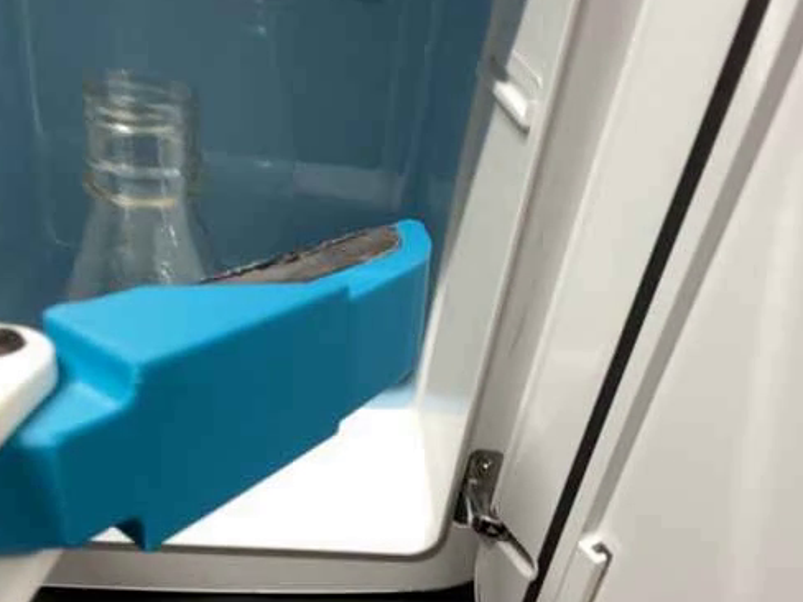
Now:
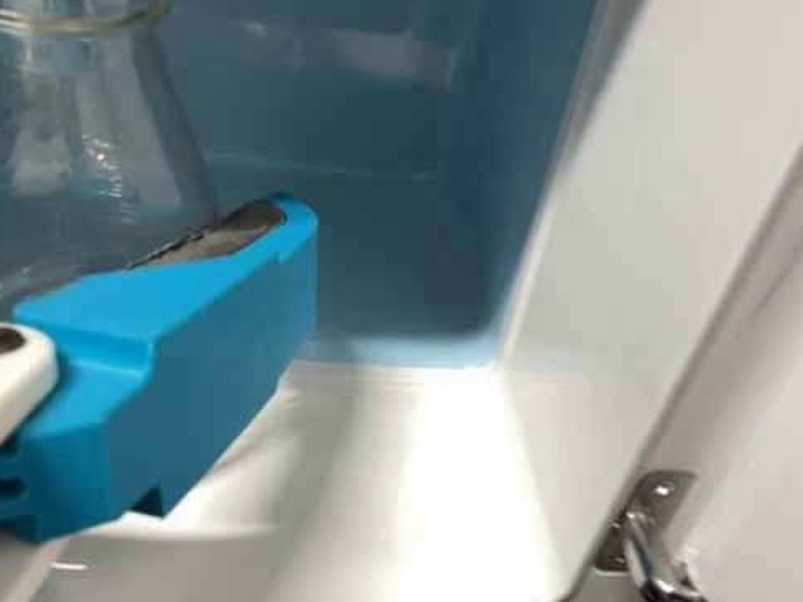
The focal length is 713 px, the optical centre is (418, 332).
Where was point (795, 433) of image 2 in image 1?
[531, 415]
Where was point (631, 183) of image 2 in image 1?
[468, 283]
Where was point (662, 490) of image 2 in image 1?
[484, 465]
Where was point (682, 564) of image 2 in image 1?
[494, 506]
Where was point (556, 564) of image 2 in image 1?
[433, 523]
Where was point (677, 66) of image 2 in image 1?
[482, 221]
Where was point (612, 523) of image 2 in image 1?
[459, 488]
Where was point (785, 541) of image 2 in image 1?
[531, 478]
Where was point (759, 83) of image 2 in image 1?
[501, 235]
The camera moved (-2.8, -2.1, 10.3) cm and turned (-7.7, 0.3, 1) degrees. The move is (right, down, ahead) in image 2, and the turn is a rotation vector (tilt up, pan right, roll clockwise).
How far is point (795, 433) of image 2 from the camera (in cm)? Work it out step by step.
In image 1: (531, 415)
Lens distortion: small
Without the rotation = (531, 415) rotated by (7.7, -0.3, -1) degrees = (527, 317)
Disparity in x = 527 - 795 = -268 px
Pixels from centre = 527 - 418 = 109 px
Depth = (focal length × move right - pixels from centre × move ahead) / disparity = (713 × (-2.8) - 109 × 10.3) / (-268) = (-1996.4 - 1122.7) / (-268) = -3119.1 / (-268) = 11.6 cm
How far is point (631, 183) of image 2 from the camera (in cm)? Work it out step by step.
In image 1: (468, 283)
Lens distortion: small
Without the rotation = (468, 283) rotated by (7.7, -0.3, -1) degrees = (463, 184)
Disparity in x = 463 - 631 = -168 px
Pixels from centre = 463 - 418 = 45 px
Depth = (focal length × move right - pixels from centre × move ahead) / disparity = (713 × (-2.8) - 45 × 10.3) / (-168) = (-1996.4 - 463.5) / (-168) = -2459.9 / (-168) = 14.6 cm
